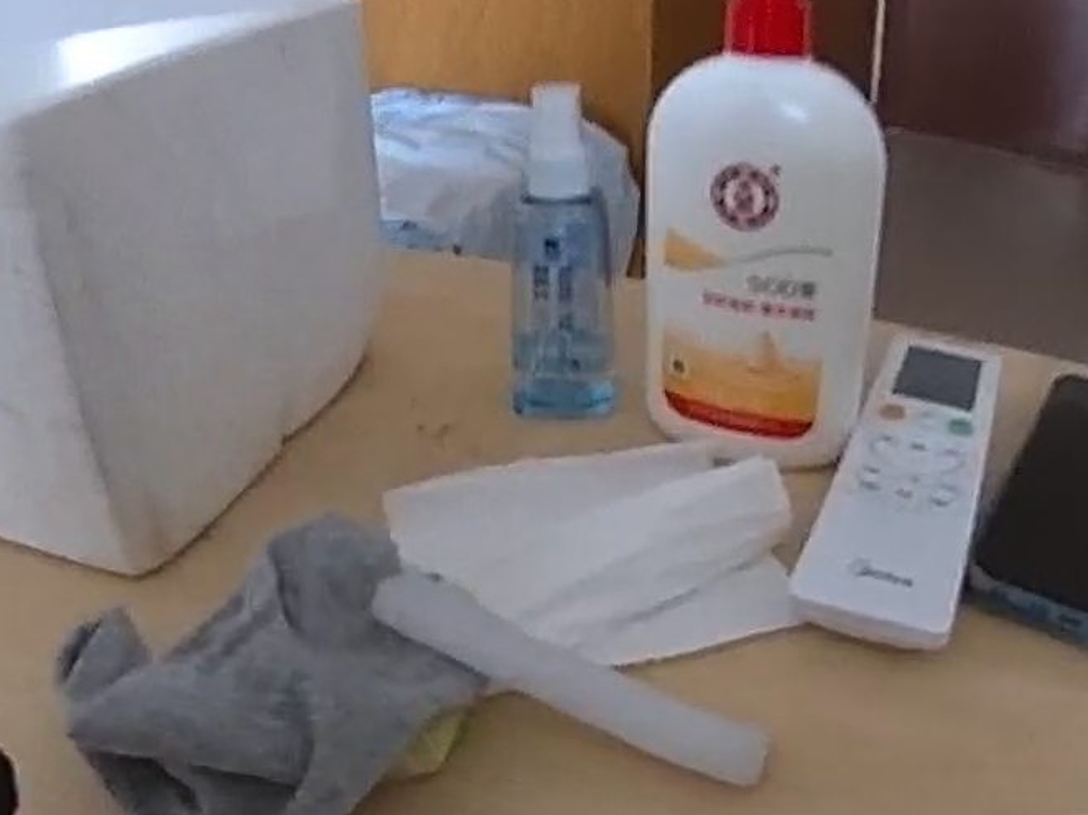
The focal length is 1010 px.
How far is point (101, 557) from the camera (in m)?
0.315
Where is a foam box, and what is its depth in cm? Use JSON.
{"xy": [97, 272], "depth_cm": 26.1}
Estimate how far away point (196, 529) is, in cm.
33.5
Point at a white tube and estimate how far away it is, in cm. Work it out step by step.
Position in the image: (427, 606)
Edge pixels: (379, 589), (762, 769)
Apparent span = sqrt((762 - 379)^2 + (769 - 589)^2) = 423 px
Physical span: about 10.9 cm
Depth = focal length * physical span / apparent span = 1010 * 10.9 / 423 = 26.0 cm
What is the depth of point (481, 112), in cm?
159.7
